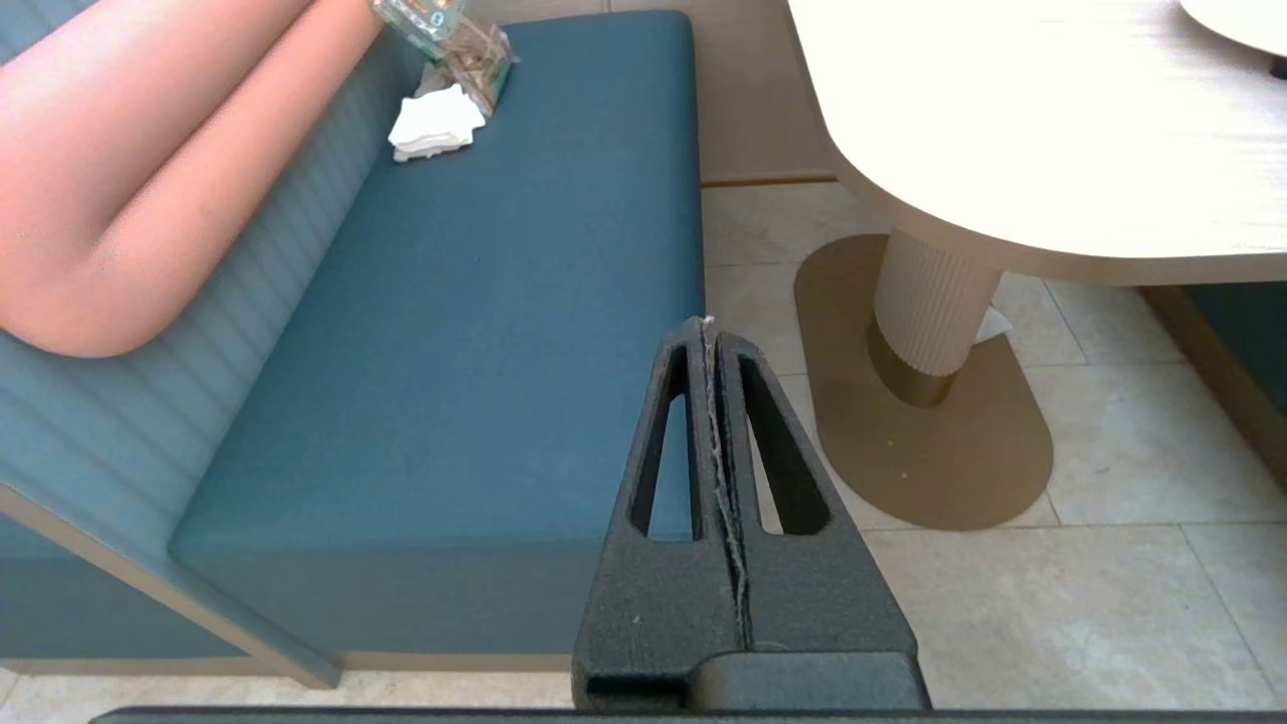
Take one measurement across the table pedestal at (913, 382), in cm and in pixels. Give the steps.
Physical span: about 40.1 cm
Endpoints: (814, 400), (1018, 364)
Span in pixels = sqrt((1018 - 814)^2 + (400 - 364)^2) = 207 px
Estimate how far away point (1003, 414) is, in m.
1.179
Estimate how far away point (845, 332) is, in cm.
133.3
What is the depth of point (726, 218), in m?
1.610
